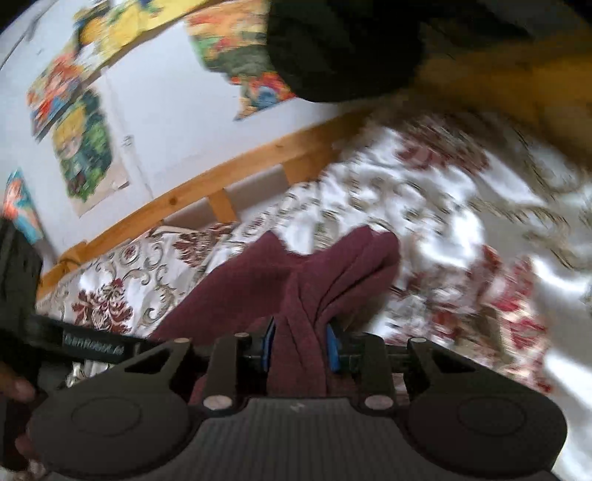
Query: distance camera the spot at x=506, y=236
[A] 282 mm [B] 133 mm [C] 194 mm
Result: [C] 194 mm
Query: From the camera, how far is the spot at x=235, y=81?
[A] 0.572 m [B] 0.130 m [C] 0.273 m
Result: [A] 0.572 m
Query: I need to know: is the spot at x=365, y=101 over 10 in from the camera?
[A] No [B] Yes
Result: [B] Yes
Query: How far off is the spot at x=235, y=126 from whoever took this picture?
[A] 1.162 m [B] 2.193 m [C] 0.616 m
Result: [C] 0.616 m
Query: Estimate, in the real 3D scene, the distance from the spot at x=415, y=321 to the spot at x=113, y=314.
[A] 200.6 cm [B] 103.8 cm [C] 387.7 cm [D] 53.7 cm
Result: [D] 53.7 cm
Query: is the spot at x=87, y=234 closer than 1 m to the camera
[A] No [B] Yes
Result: [B] Yes
